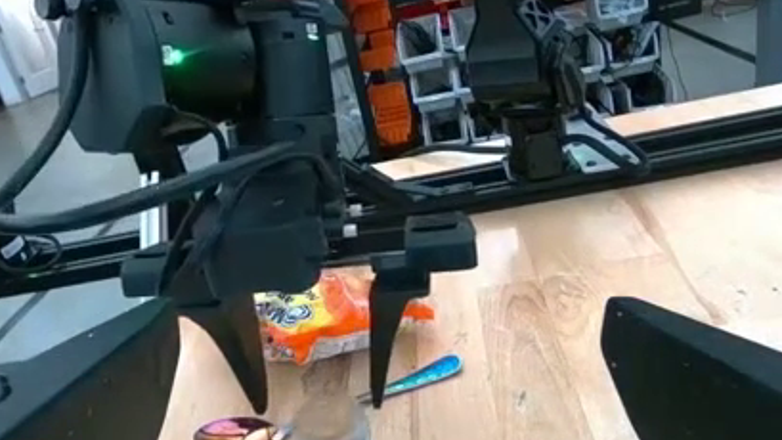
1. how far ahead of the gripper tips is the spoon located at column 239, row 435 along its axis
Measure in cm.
20.5
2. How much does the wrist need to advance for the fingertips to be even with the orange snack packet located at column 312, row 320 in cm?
25.7
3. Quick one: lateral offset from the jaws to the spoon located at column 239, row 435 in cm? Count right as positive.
-6.5
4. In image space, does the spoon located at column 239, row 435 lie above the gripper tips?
no
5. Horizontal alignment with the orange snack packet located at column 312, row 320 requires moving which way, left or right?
left
